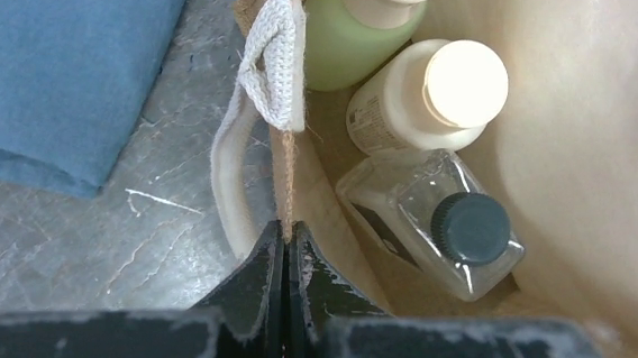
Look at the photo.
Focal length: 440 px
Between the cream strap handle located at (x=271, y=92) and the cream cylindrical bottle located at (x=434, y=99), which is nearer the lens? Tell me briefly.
The cream strap handle is nearer.

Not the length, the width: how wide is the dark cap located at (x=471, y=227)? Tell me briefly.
About 3.6 cm across.

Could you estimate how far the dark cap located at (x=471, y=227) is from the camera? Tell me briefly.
I'd say 20.1 cm.

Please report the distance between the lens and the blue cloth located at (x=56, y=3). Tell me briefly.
33.6 cm or so.

